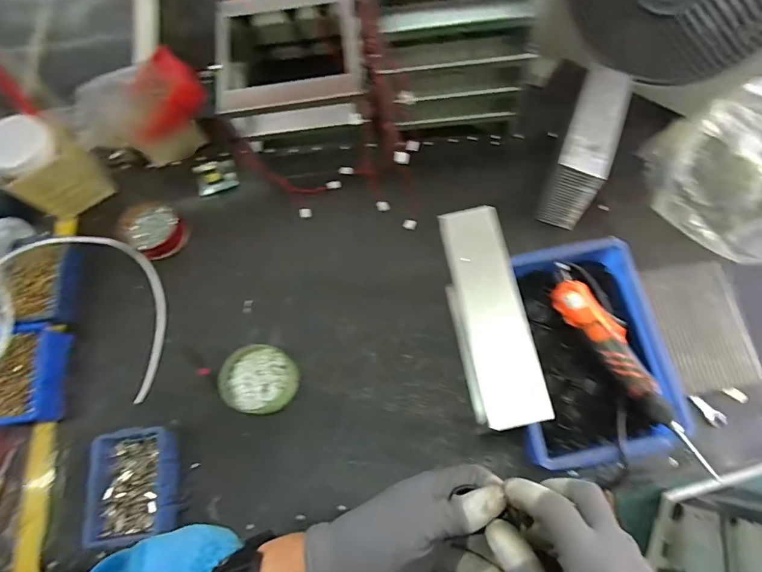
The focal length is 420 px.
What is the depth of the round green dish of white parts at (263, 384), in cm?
63.6
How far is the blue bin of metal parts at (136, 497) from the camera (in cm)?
58.6
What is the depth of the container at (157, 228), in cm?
71.8
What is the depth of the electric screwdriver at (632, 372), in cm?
56.9
